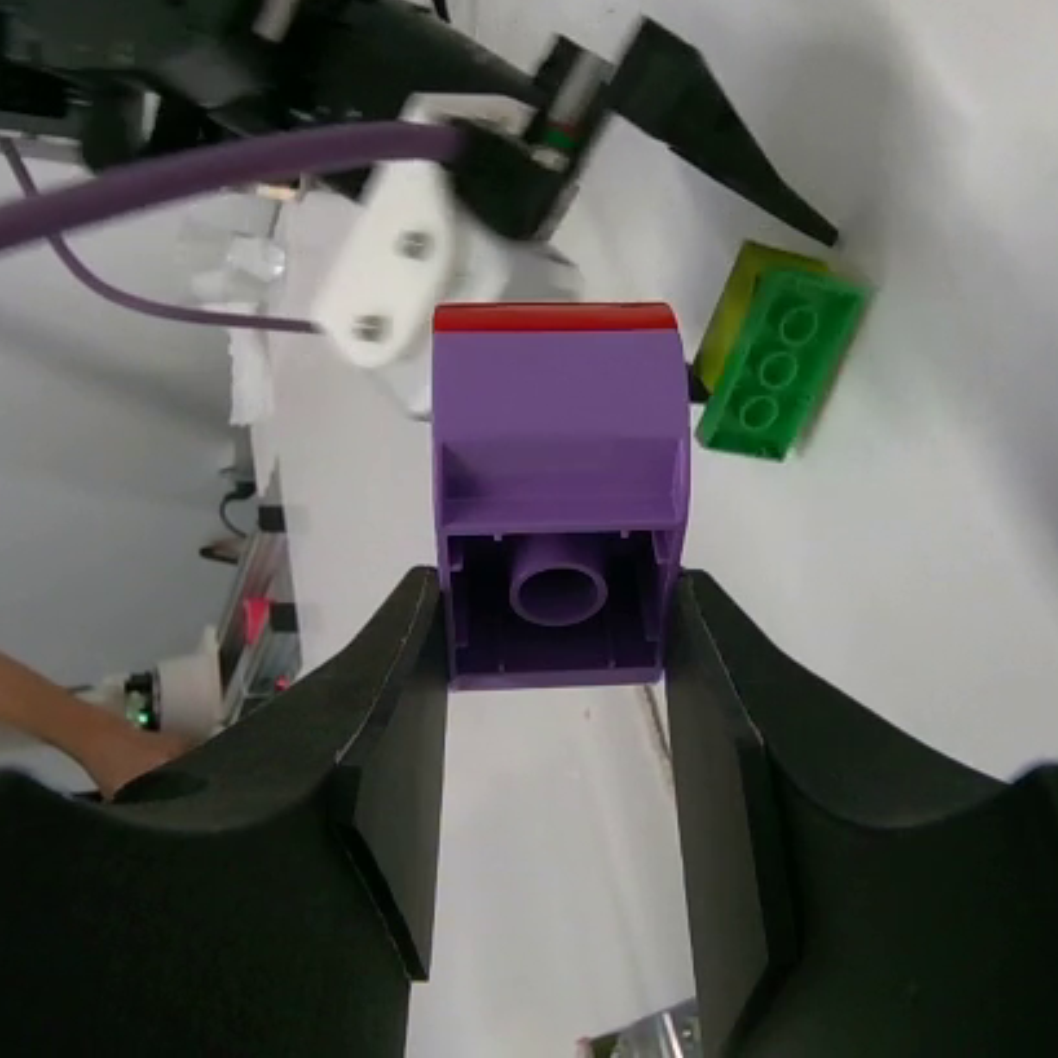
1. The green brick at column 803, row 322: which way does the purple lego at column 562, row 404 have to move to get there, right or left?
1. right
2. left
1
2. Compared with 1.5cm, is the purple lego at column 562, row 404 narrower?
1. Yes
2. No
2
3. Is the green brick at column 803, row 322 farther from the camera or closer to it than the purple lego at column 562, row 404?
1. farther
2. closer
1
